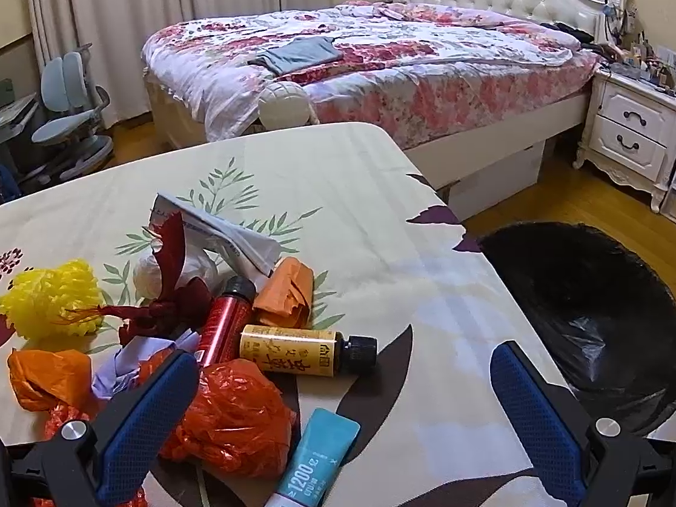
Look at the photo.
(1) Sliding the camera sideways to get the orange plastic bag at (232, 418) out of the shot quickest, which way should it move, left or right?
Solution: right
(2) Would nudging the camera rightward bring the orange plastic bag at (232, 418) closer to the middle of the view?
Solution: no
